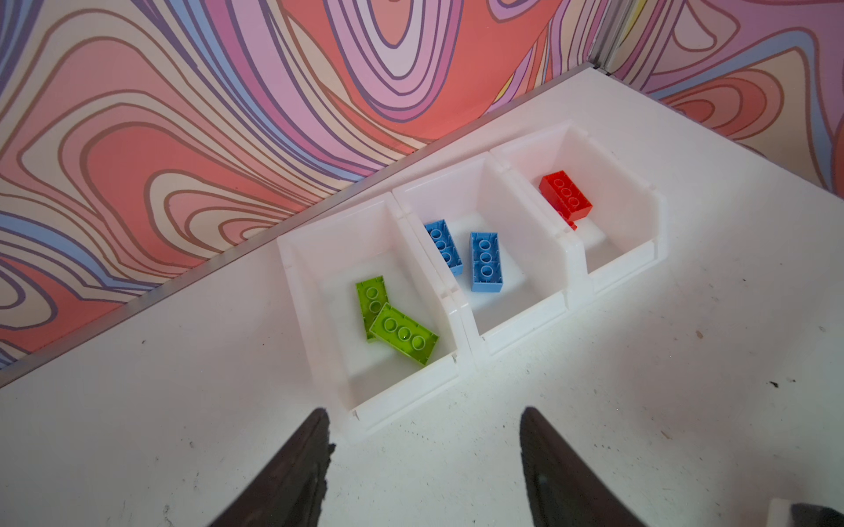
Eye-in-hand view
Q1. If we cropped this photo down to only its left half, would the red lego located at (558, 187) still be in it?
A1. No

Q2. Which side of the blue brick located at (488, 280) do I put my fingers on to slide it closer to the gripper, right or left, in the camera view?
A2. Right

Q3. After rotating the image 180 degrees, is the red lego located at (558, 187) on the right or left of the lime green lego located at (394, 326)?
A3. Left

